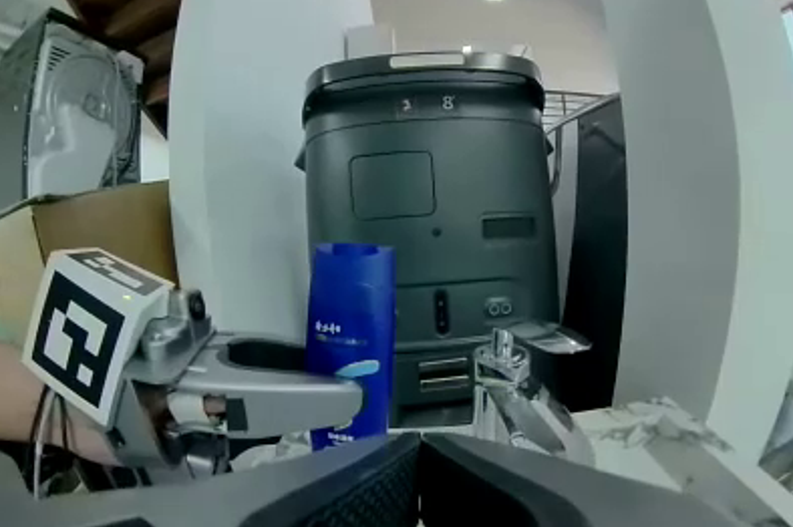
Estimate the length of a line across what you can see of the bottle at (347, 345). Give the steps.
True size ≈ 5.2 cm
Edges: (306, 345), (393, 345)
Size in the image = 393 - 306 = 87 px
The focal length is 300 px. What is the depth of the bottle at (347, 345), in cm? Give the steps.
Distance from the camera = focal length × true size / size in the image = 300 × 5.2 / 87 = 17.9 cm
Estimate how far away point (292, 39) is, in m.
0.778
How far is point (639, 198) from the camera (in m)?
0.451
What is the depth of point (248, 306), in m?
0.611
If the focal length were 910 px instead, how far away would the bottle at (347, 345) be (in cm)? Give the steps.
Distance from the camera = focal length × true size / size in the image = 910 × 5.2 / 87 = 54.4 cm
